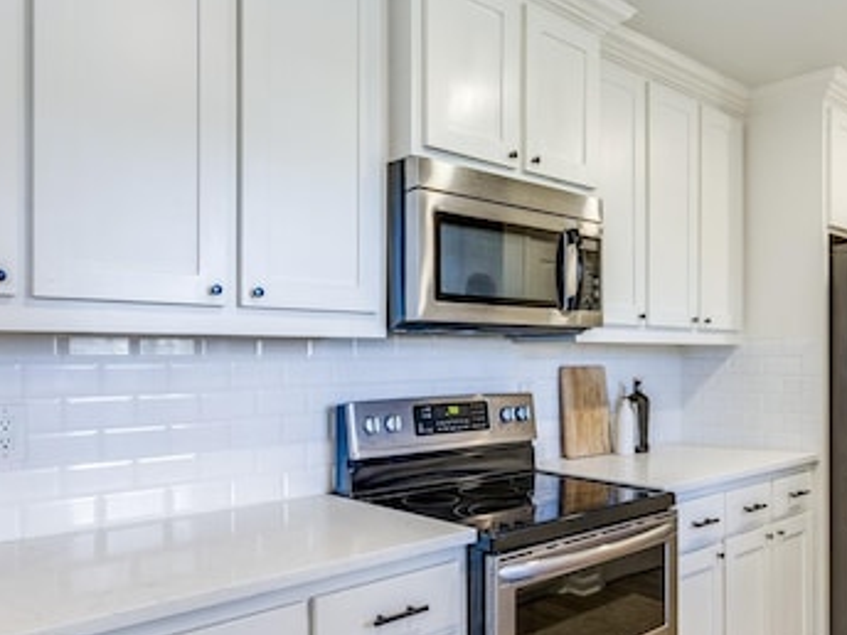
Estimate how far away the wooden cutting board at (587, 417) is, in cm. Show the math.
Edge pixels: (583, 365), (586, 457)
True size ≈ 37.4 cm
Apparent size = √((586 − 583)² + (457 − 365)²) = 92 px
Focal length ≈ 750 px
Distance from the camera = focal length × true size / apparent size = 750 × 37.4 / 92 = 304.9 cm
